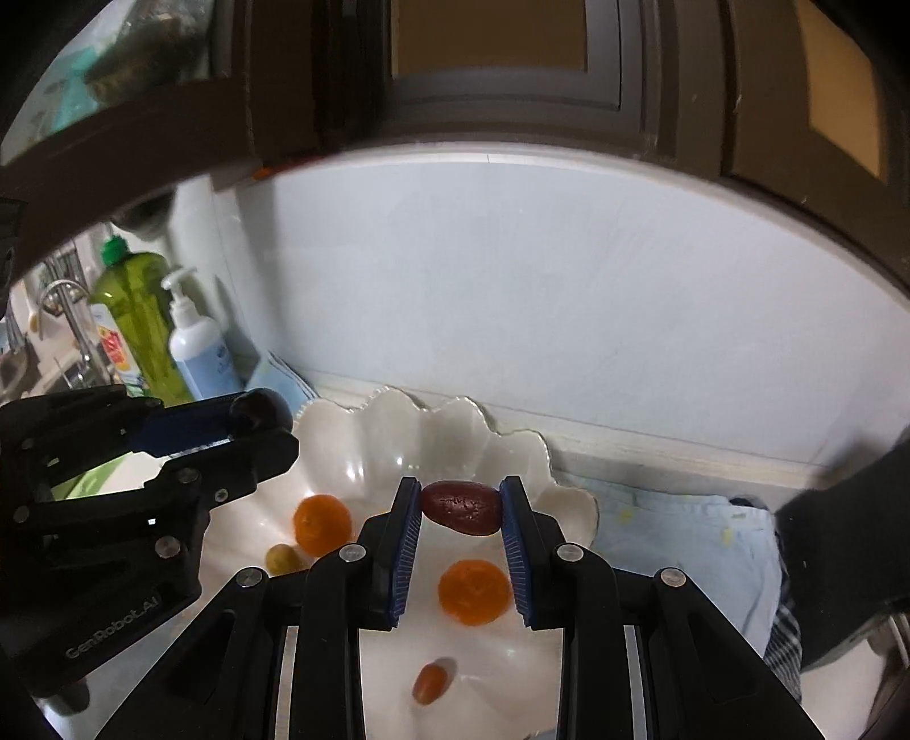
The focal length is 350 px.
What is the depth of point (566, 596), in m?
0.066
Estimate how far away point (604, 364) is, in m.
0.225
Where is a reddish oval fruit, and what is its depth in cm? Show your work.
Location: (469, 507)
Edge pixels: (461, 481), (461, 532)
Span in pixels = 532 - 481 = 51 px
Physical span ~ 1.7 cm
Distance from the camera = focal length * physical span / span in pixels = 350 * 1.7 / 51 = 11.7 cm
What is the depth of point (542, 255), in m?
0.192
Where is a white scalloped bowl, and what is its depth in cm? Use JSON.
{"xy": [355, 456], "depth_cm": 27.7}
